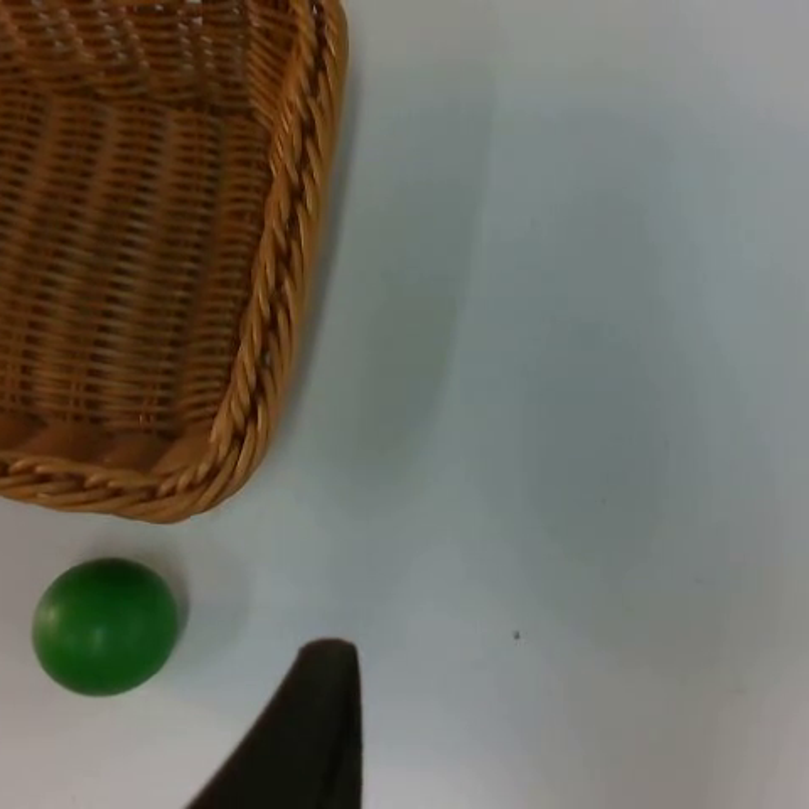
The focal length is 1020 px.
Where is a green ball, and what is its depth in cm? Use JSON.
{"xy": [105, 626], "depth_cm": 32.0}
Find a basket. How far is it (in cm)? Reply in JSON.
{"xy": [280, 272], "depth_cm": 31.5}
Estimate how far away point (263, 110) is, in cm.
37.9
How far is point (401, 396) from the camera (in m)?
0.369
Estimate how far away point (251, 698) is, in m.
0.345
